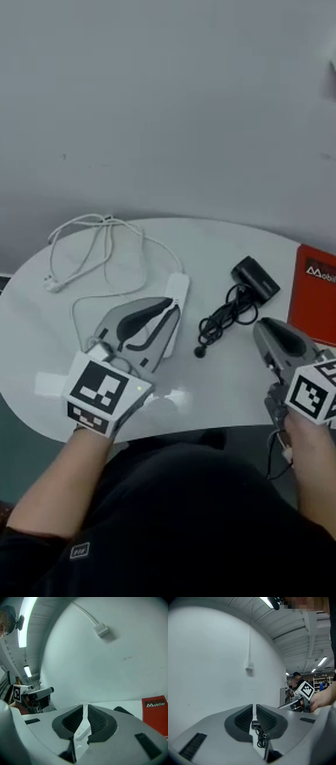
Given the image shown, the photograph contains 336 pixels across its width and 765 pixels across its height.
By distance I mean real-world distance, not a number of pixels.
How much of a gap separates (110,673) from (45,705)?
44.0 cm

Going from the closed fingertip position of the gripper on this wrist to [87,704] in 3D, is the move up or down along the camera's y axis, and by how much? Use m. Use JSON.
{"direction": "down", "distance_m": 0.216}

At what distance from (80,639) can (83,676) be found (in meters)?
0.372

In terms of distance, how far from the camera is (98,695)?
475mm

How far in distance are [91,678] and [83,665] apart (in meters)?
0.140

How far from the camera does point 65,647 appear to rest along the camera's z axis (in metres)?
0.528

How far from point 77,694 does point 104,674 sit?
460 millimetres

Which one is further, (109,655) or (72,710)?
(109,655)

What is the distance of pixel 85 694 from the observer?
23.03 inches

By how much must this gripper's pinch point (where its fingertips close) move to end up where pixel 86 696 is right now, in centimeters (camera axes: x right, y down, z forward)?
(3.7, 13.1, 47.0)

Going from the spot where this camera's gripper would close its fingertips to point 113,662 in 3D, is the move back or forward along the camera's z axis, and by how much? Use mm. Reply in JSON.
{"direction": "forward", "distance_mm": 204}

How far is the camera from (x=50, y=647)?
745mm

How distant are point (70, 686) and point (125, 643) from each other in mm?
760

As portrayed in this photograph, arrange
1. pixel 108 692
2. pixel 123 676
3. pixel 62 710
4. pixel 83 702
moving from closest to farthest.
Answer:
pixel 62 710 → pixel 123 676 → pixel 108 692 → pixel 83 702

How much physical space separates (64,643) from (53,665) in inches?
20.66

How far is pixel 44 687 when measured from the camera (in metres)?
2.089

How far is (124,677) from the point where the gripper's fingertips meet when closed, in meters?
0.356

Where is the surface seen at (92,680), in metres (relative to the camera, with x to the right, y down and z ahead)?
(0.083, -0.002, 0.466)

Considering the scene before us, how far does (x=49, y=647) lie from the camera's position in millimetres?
774

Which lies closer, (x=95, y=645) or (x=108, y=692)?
(x=95, y=645)

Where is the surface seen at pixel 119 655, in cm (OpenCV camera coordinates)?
(23.9, -17.3, 27.0)

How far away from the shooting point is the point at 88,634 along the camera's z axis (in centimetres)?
33.2

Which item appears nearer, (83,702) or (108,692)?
(108,692)

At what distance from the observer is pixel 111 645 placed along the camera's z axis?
27.1 centimetres

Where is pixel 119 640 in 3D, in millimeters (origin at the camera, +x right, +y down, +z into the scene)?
(239, -270, 229)

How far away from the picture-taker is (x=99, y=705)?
0.443 metres

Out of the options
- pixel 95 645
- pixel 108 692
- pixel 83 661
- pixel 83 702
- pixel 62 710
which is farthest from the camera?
pixel 83 702
